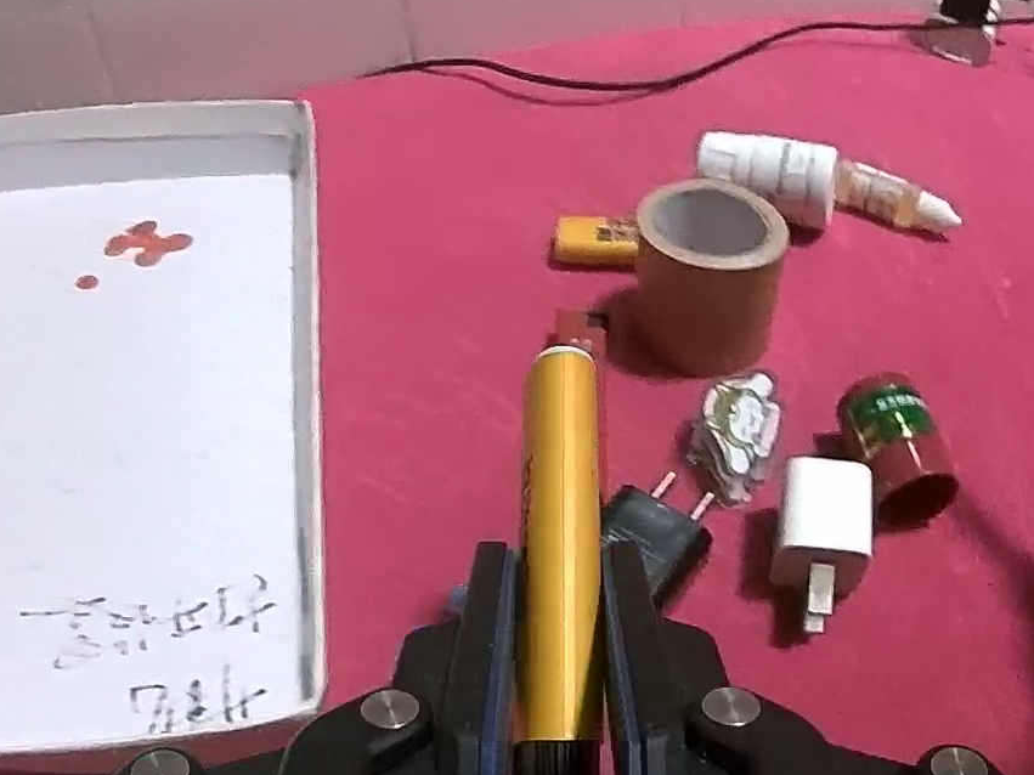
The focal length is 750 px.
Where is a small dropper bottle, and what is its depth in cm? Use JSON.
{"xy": [902, 197], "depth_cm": 30.3}
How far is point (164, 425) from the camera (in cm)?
23.1
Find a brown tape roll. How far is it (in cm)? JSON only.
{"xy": [710, 276], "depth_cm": 22.6}
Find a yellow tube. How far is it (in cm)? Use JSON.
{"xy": [561, 495], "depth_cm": 11.6}
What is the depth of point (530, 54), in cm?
46.4
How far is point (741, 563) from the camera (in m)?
0.206
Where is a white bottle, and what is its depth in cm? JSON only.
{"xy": [768, 173], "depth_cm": 29.4}
